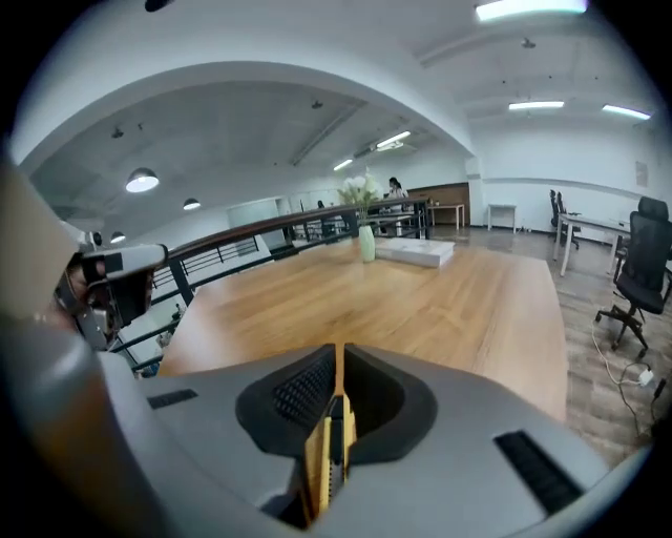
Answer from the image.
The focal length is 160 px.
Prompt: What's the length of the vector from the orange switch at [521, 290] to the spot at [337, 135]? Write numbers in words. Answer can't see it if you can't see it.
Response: can't see it

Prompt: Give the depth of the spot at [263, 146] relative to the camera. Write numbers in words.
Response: four hundred eleven centimetres

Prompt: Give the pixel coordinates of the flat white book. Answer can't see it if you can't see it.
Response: [417, 251]

